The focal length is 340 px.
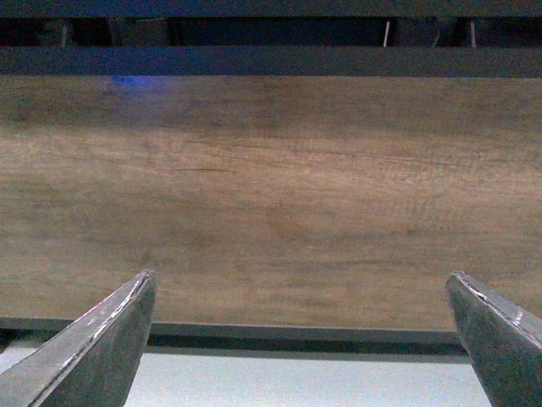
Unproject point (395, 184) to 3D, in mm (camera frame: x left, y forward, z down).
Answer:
(-145, 393, -27)

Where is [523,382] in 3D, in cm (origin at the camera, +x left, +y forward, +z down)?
(-5.6, 7.4, 3.9)

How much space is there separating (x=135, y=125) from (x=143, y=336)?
327mm

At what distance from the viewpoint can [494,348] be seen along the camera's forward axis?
82 mm

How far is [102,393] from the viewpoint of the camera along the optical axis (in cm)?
7.5

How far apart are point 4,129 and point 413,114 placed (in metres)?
0.45

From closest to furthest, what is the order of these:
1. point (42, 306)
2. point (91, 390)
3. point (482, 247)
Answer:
1. point (91, 390)
2. point (482, 247)
3. point (42, 306)

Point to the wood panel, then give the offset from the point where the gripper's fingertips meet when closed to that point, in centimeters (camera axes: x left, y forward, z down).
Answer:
(271, 195), offset (0.8, 30.8, -3.7)

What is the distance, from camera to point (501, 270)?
45.1 centimetres

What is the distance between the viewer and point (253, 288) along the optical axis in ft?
1.64

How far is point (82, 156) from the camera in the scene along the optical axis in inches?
15.41

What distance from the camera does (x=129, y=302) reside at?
8.3cm

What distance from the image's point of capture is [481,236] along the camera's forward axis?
42.4 cm

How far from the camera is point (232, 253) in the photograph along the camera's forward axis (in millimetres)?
461

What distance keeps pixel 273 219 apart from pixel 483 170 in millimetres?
248

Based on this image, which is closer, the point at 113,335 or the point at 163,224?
the point at 113,335

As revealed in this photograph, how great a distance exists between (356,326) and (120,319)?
0.52m

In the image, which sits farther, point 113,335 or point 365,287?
point 365,287
